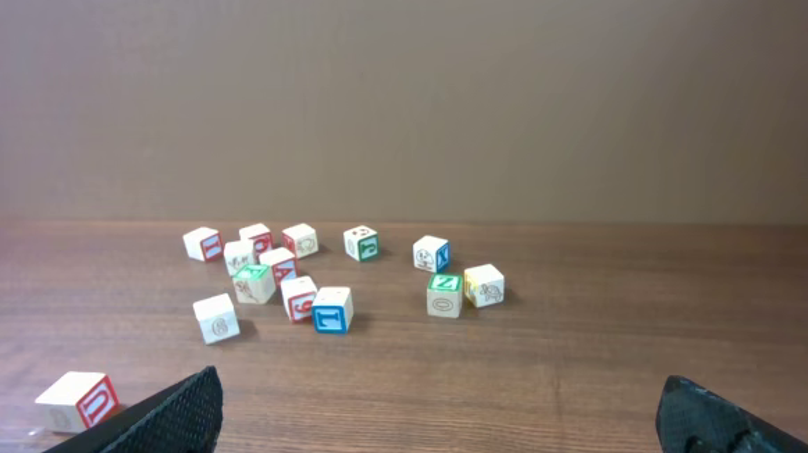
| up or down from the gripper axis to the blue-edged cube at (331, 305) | Down. |
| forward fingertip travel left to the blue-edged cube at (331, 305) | 27 centimetres. |
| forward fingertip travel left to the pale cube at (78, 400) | 16 centimetres. |
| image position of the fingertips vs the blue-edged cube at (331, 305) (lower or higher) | Lower. |
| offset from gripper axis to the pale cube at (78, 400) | Left: 25 centimetres and down: 16 centimetres. |
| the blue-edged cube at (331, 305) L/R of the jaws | Left. |
